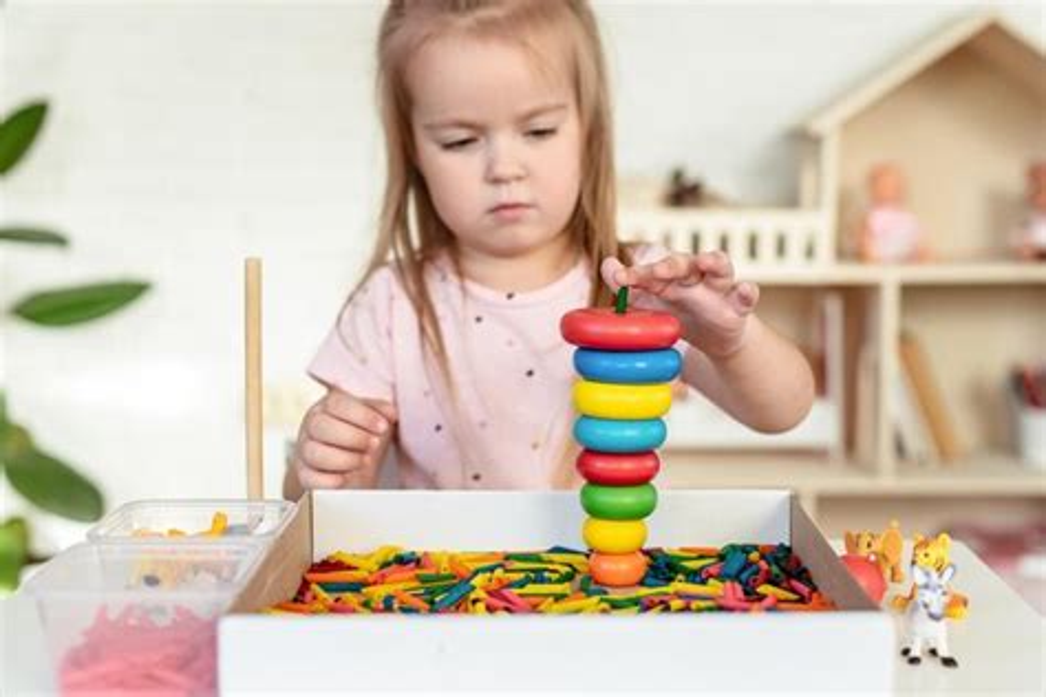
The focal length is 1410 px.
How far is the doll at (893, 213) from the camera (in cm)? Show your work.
Opposite edges: (891, 163), (890, 262)
True span ≈ 18.5 cm
Apparent span = √((891 - 890)² + (262 - 163)²) = 99 px
Depth = focal length · true span / apparent span = 1410 · 18.5 / 99 = 263.5 cm
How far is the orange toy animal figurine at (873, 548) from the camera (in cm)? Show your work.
Opposite edges: (892, 520), (892, 582)
True span ≈ 4.3 cm
Apparent span = 582 - 520 = 62 px
Depth = focal length · true span / apparent span = 1410 · 4.3 / 62 = 97.8 cm
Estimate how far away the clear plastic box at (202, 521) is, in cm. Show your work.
Opposite edges: (99, 520), (289, 518)
True span ≈ 12.7 cm
Apparent span = √((289 - 99)² + (520 - 518)²) = 190 px
Depth = focal length · true span / apparent span = 1410 · 12.7 / 190 = 94.2 cm
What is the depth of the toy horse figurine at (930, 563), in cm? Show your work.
Opposite edges: (944, 533), (945, 617)
True span ≈ 5.4 cm
Apparent span = √((945 - 944)² + (617 - 533)²) = 84 px
Depth = focal length · true span / apparent span = 1410 · 5.4 / 84 = 90.6 cm
